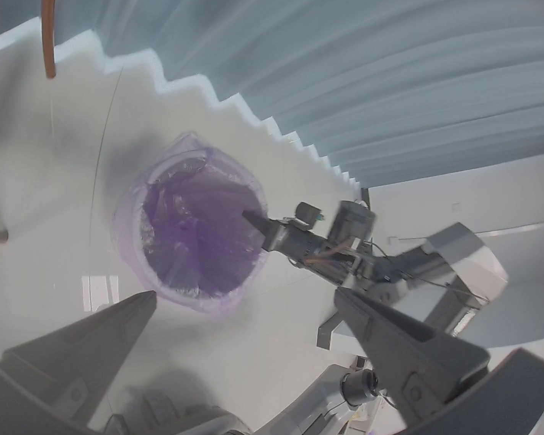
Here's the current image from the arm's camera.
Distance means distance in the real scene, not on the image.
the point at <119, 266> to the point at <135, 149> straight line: 30.5 cm
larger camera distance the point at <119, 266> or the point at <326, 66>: the point at <326, 66>
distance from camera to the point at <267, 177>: 87.0 cm
